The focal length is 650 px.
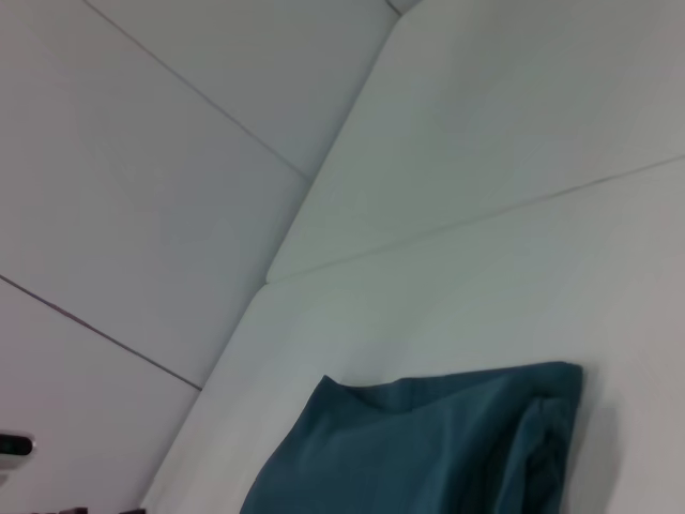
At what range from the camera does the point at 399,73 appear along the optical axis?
1.04m

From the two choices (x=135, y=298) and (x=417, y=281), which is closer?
(x=417, y=281)

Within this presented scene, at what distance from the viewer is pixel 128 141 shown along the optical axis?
946mm

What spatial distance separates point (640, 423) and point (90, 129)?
819 millimetres

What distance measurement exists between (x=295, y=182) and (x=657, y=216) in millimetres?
728

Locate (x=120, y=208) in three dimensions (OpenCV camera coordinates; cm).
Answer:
(-32.1, -7.3, 91.8)

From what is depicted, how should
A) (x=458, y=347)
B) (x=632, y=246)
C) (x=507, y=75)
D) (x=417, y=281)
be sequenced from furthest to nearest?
(x=507, y=75) → (x=417, y=281) → (x=458, y=347) → (x=632, y=246)

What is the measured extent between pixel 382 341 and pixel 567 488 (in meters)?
0.27

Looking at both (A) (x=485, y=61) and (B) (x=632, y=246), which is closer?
(B) (x=632, y=246)

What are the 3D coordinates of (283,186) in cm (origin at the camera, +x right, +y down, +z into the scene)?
(-10.8, -12.0, 106.5)

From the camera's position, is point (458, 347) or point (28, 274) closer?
point (458, 347)

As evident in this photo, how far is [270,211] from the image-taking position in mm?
1043

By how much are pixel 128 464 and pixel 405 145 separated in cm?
55.5

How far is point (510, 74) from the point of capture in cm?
72.1

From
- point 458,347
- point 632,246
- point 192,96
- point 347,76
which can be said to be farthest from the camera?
point 347,76

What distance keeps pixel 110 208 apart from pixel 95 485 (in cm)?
36.8

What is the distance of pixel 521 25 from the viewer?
30.52 inches

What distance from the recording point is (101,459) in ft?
2.77

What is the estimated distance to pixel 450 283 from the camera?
0.57 meters

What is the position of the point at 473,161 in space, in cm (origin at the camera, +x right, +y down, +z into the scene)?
(12.8, -10.1, 66.5)

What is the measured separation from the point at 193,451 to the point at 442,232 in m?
0.43

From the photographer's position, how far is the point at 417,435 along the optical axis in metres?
0.47

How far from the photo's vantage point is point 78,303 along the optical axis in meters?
0.86
